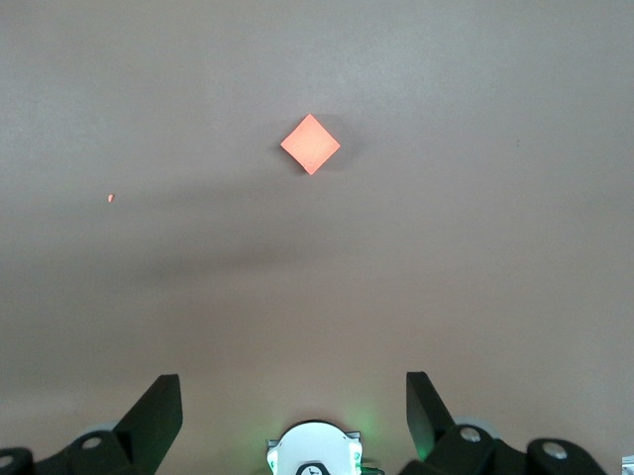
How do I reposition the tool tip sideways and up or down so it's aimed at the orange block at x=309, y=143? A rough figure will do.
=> Right by 0 centimeters; up by 15 centimeters
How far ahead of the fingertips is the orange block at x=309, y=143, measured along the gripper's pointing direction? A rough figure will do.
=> 39 centimeters
